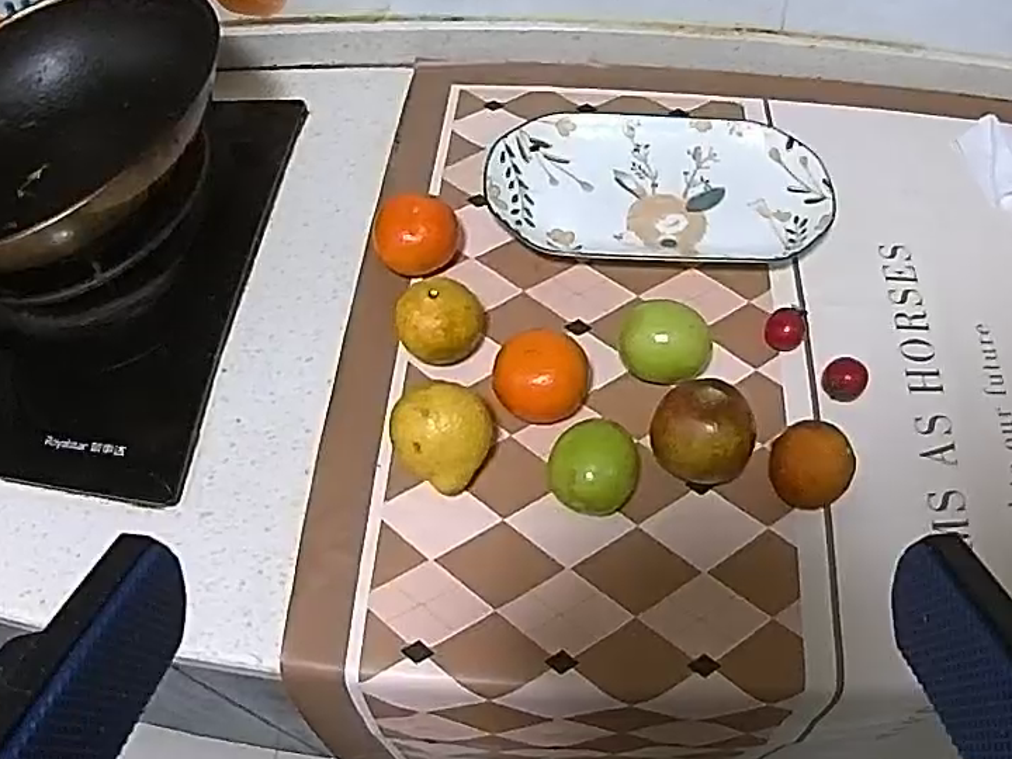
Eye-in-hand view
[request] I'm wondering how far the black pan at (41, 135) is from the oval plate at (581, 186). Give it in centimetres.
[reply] 46.3 centimetres.
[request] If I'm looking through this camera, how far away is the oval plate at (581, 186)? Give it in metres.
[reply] 0.679 metres.
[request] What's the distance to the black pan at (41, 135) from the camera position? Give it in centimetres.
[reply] 64.3 centimetres.
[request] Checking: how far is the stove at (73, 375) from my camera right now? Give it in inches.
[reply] 22.4 inches.
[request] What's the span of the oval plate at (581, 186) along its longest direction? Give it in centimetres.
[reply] 27.5 centimetres.
